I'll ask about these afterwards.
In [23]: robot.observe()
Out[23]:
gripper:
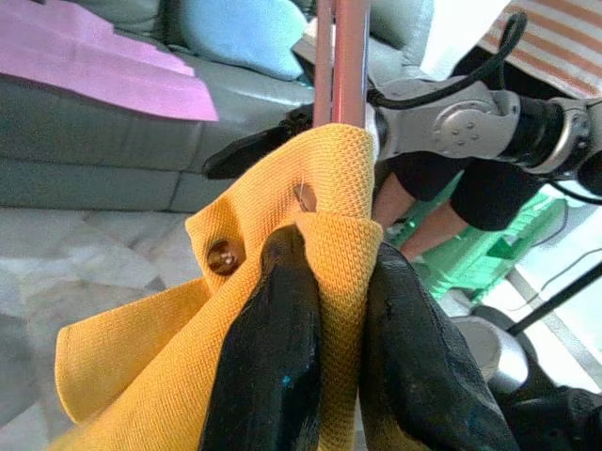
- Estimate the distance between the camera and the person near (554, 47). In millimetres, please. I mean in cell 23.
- 809 mm, roughly.
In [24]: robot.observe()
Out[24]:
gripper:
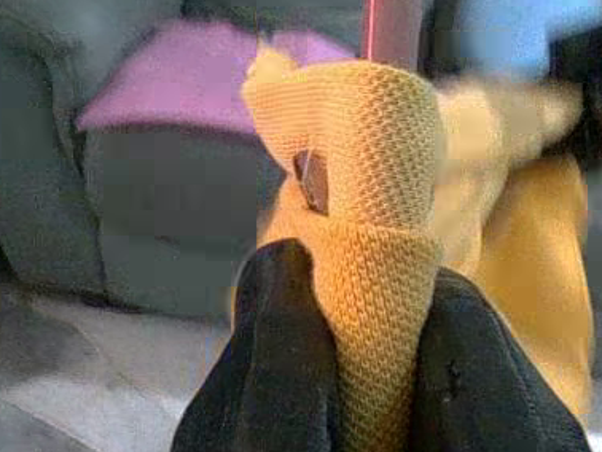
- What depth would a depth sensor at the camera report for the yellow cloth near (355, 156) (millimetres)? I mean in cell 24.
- It's about 75 mm away.
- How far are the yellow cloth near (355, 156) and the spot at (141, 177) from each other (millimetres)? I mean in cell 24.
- Estimated: 850 mm.
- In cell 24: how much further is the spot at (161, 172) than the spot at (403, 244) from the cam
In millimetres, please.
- About 817 mm further away.
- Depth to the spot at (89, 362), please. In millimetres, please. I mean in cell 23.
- I'd say 122 mm.
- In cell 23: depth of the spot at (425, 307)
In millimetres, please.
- About 63 mm from the camera.
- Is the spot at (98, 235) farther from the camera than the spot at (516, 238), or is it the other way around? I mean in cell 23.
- The spot at (516, 238) is further.
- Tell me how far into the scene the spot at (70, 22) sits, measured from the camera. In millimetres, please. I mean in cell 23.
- That's 936 mm.
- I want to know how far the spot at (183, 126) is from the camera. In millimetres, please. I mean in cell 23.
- That's 913 mm.
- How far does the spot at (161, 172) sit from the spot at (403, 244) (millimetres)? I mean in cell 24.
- Around 845 mm, point to point.
